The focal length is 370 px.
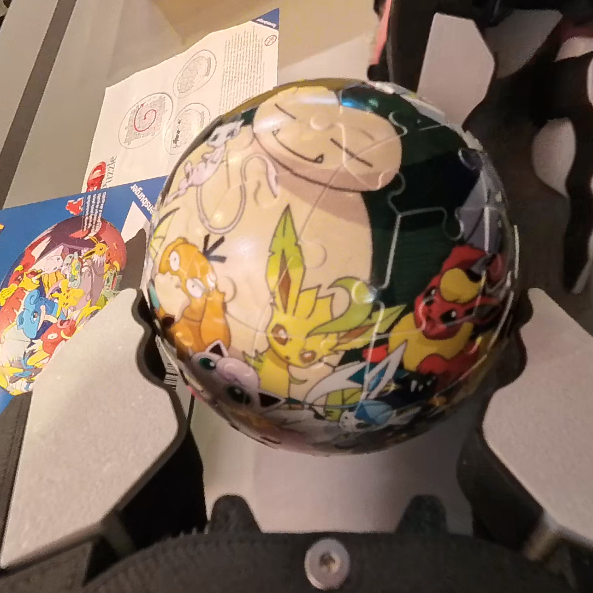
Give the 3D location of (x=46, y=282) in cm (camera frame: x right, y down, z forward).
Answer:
(-16.0, -0.8, 26.1)

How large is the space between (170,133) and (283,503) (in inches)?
12.37

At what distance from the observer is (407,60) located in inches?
5.10

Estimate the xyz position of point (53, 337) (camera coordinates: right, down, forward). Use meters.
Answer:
(-0.144, 0.026, 0.240)

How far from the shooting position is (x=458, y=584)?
0.144ft

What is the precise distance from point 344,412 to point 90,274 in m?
0.212

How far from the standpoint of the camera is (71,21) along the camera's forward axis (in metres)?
0.531

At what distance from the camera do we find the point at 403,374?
86mm

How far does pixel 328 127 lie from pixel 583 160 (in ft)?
0.417

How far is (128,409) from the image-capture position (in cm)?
7.9

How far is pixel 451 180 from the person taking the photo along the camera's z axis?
86 millimetres

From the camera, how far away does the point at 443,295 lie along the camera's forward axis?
8.3 cm

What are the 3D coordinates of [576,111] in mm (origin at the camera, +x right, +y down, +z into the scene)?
(113, -74, 140)

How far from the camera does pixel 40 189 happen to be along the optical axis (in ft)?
1.364

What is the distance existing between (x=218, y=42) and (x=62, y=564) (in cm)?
41.2

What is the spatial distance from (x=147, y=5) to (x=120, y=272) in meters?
0.386

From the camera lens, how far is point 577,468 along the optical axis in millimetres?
59
